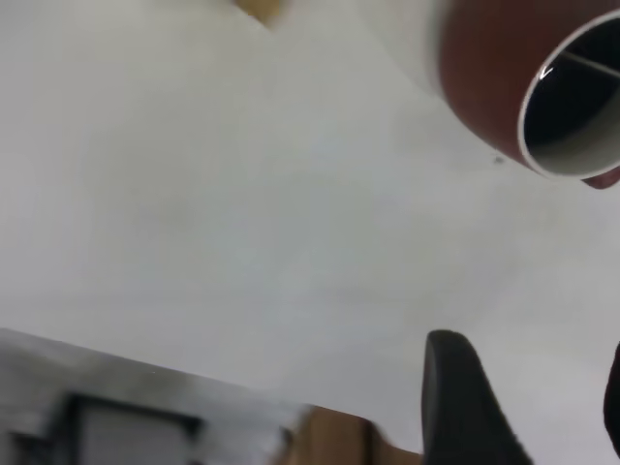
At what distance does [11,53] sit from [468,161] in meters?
0.28

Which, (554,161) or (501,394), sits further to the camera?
(501,394)

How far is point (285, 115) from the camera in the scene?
0.34 meters

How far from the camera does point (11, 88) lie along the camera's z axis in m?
0.30

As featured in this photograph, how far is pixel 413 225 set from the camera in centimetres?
41.7

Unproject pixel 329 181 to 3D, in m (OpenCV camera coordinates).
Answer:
(0.008, -0.037, 0.378)

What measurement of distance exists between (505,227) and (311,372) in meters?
0.19

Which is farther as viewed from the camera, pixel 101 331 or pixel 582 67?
pixel 101 331

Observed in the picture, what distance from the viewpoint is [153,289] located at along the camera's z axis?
0.39 m

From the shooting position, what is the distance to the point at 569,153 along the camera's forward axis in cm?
33.5

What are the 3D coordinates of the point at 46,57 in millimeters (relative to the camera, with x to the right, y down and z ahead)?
(-132, -89, 293)

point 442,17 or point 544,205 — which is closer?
point 442,17

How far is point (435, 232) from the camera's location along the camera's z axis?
0.43 meters

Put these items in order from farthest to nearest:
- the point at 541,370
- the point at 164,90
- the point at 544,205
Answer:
the point at 541,370 → the point at 544,205 → the point at 164,90

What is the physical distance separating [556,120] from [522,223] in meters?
0.11

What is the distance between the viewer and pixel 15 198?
1.081 ft

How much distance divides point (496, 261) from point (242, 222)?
20.4 centimetres

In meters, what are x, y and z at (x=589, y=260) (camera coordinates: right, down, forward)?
(0.221, 0.017, 0.485)

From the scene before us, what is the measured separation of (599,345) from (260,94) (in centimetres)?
40.7

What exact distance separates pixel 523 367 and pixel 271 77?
14.45 inches

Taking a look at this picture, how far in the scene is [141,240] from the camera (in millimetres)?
367

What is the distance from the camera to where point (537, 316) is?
50.9 centimetres

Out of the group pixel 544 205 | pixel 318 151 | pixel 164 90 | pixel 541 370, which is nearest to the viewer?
pixel 164 90
